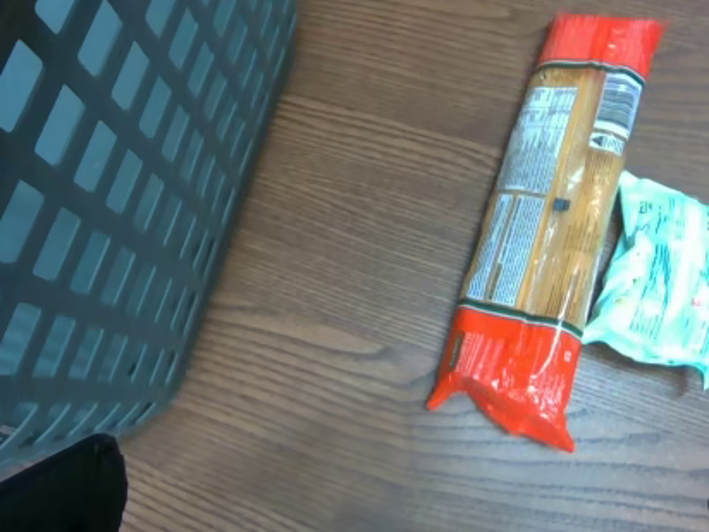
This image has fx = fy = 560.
**Is point [167, 43] nearer than 4 in to the camera or not? Yes or no?**
no

**Please give distance of point [649, 288] from point [345, 334]. I need it in inches.**
7.7

**Give an estimate of the distance between point [167, 43] and point [379, 190]. I need it in inches.**
7.3

**For this image, determine the depth of point [50, 85]. I need it in inches.**
7.3

**Let me check the distance from point [50, 85] to point [577, 14]. I need it in inches.**
13.6

**For this image, determine the depth of point [649, 288]. I need it in inches.**
12.8

**quick check: point [537, 260] or point [577, 14] closer to cam?**
point [537, 260]

**Give me the depth of point [345, 334]. I need it in inches.**
14.8

